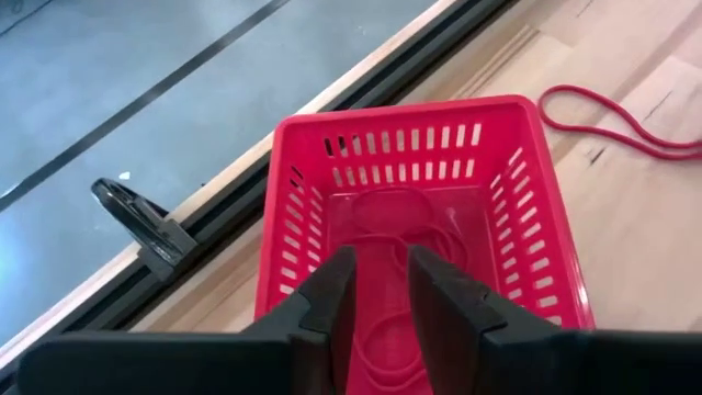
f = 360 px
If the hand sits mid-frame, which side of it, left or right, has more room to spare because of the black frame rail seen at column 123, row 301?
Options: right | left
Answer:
right
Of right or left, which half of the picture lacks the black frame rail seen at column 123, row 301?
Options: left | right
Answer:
right
